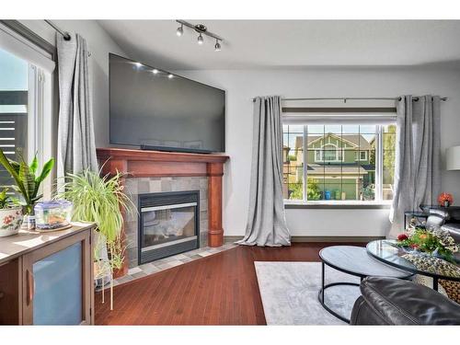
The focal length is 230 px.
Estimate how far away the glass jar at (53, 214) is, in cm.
128.4
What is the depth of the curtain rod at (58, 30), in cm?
183.0
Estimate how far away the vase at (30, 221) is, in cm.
128.7
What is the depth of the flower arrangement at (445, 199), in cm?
303.7
